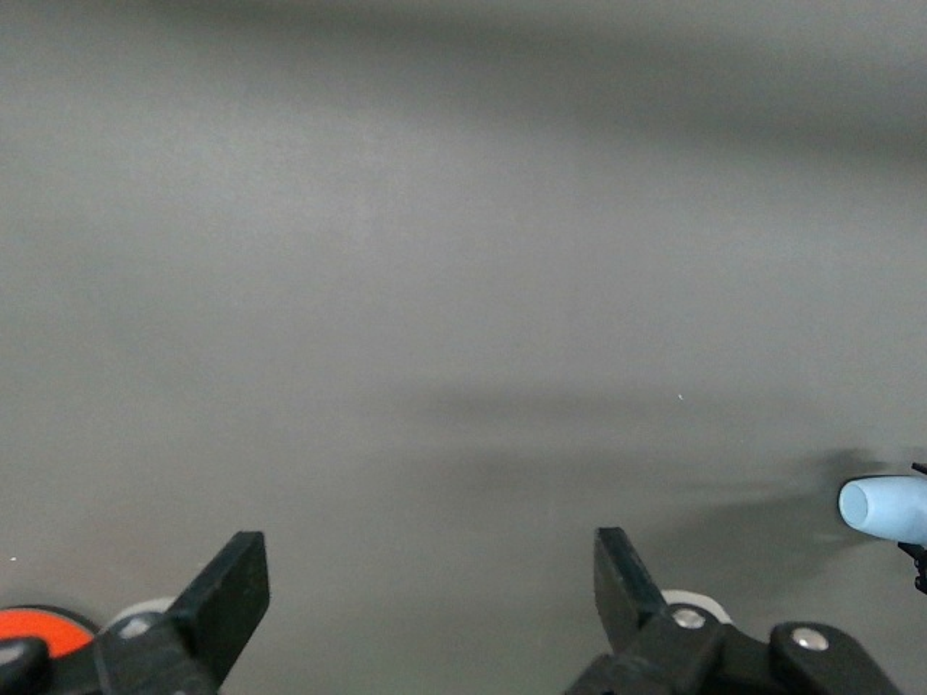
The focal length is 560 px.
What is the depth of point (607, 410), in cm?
60.9
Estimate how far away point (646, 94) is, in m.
0.559
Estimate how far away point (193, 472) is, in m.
0.577
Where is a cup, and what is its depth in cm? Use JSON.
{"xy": [884, 507], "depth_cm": 60.8}
